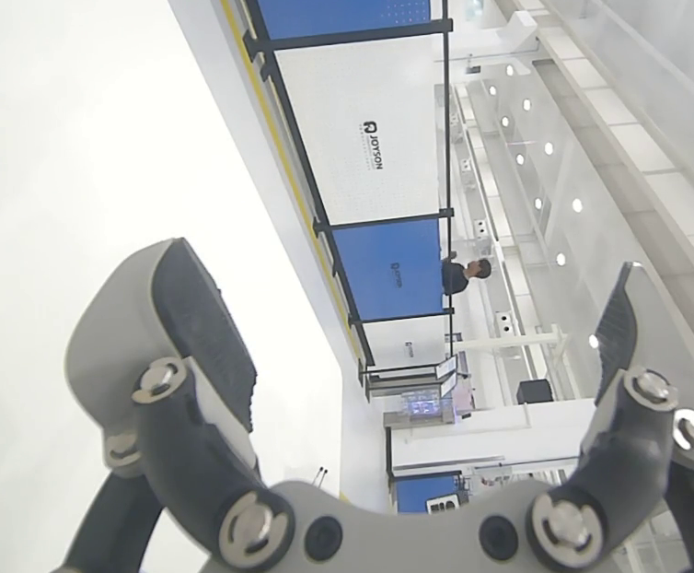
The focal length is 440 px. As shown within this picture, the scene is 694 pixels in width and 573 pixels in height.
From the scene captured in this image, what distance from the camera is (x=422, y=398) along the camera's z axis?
4.37 m

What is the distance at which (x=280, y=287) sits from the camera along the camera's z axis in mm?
667

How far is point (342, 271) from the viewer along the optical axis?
324.4 cm

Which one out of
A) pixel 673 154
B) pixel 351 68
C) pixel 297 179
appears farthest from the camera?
pixel 673 154

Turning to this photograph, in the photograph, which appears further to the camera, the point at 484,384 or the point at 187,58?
the point at 484,384

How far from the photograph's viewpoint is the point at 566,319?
497.4 centimetres

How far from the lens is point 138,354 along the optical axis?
0.09 metres

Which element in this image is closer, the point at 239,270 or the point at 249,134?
the point at 239,270

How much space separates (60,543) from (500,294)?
18.227 feet

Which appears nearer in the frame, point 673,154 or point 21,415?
point 21,415

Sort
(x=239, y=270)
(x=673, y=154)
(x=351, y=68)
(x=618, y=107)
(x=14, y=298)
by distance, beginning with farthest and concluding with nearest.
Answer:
1. (x=618, y=107)
2. (x=673, y=154)
3. (x=351, y=68)
4. (x=239, y=270)
5. (x=14, y=298)

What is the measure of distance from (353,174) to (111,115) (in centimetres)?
241.6

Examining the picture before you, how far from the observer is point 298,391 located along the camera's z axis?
729mm

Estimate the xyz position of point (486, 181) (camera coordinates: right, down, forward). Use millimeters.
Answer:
(2031, -1513, 5802)

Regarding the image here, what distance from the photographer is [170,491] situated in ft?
0.24

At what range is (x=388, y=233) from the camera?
2.93m

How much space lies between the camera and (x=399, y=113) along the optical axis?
233.3 centimetres

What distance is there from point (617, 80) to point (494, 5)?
90.31 inches

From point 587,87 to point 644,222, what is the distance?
1.66 m

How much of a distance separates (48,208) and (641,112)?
483.5cm

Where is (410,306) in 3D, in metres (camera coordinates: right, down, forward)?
(0.547, 0.166, 3.552)

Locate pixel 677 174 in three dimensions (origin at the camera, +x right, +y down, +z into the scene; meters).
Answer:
(2.946, -0.984, 3.282)

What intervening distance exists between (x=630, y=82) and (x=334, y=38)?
338.4 centimetres
